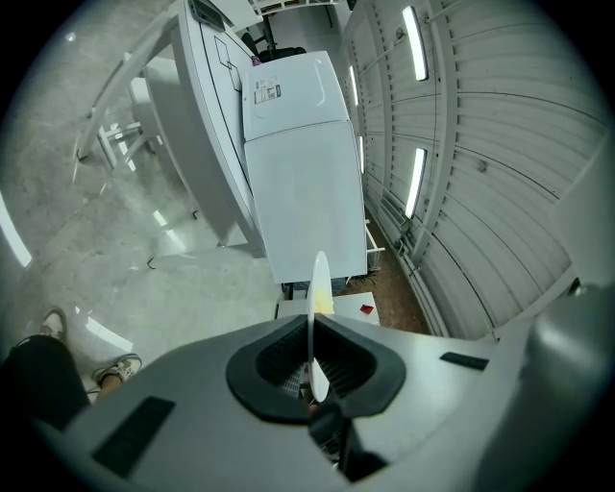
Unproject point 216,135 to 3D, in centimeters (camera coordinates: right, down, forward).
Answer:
(-18.3, -21.6, 22.0)

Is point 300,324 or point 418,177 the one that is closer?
point 300,324

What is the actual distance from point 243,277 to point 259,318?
57.4cm

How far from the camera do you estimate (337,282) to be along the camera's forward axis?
2.38 m

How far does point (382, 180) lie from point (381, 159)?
0.60 metres

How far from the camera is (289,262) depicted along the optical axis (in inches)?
13.60

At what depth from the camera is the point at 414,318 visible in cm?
209.3

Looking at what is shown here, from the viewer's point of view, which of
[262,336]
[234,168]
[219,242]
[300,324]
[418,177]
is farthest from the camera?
[418,177]

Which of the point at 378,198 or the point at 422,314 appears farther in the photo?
the point at 378,198

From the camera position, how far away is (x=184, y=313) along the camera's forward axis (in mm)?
712

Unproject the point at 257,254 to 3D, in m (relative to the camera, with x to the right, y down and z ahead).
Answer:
(-0.169, 0.031, 0.459)

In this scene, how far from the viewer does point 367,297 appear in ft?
6.44

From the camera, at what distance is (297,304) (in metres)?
2.09

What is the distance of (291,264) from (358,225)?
0.18 metres

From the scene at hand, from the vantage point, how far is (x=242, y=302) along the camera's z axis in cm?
135.9

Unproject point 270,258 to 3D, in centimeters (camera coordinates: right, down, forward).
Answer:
(-9.3, 3.2, 34.3)

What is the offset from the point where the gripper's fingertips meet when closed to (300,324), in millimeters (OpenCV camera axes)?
(-14, 0, -20)

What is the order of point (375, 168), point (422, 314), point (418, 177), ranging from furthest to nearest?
1. point (375, 168)
2. point (422, 314)
3. point (418, 177)

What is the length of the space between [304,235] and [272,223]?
77 mm

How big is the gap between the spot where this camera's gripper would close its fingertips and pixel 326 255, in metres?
0.23

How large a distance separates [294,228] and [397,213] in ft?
11.19

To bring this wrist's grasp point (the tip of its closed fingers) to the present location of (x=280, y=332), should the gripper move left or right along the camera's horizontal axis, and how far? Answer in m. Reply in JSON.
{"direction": "left", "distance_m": 0.024}

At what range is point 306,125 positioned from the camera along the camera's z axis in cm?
25.9

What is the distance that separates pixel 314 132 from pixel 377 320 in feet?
6.97

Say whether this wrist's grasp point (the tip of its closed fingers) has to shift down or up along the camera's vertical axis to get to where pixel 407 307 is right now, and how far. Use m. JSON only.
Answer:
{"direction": "down", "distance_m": 1.095}

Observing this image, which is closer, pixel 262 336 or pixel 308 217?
pixel 262 336

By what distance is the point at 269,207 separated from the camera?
310mm
